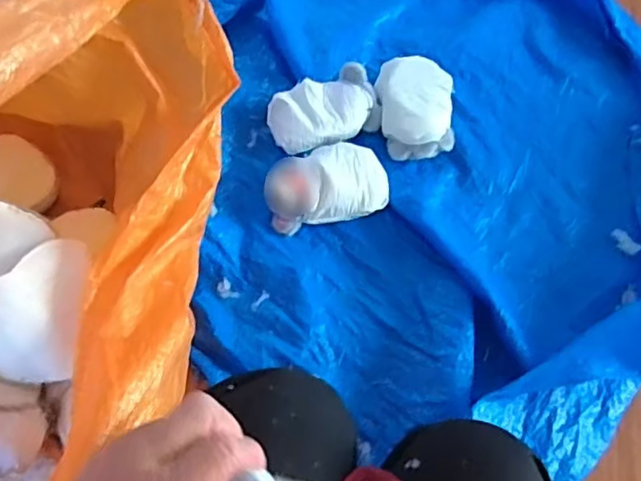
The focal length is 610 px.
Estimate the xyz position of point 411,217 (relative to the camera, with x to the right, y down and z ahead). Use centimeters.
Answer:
(13.7, -3.4, 91.8)

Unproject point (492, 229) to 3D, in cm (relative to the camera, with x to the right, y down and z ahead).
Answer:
(26.1, -1.7, 92.3)

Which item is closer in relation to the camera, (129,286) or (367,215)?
(129,286)

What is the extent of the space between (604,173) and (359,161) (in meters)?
0.41

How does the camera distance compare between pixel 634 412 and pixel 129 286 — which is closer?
pixel 129 286

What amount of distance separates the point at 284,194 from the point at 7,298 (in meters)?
0.39

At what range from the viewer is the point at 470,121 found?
3.360 feet

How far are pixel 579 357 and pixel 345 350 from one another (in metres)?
0.29

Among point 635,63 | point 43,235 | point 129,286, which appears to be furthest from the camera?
point 635,63

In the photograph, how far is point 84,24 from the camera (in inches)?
22.23

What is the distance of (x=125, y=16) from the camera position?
82.4 cm

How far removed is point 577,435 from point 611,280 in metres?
0.25

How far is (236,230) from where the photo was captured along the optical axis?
3.017 ft

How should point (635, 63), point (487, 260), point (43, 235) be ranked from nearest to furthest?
point (43, 235) → point (487, 260) → point (635, 63)

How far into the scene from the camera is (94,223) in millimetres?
846

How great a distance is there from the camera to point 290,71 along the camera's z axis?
1043mm

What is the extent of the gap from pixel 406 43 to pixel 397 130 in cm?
22.3

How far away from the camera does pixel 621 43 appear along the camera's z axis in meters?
1.07

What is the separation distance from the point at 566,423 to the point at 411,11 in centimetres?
78.0

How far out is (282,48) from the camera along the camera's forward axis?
1061 millimetres

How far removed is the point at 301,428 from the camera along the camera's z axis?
1.470ft

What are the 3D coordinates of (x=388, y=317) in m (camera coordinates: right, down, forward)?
(0.094, 0.106, 0.843)
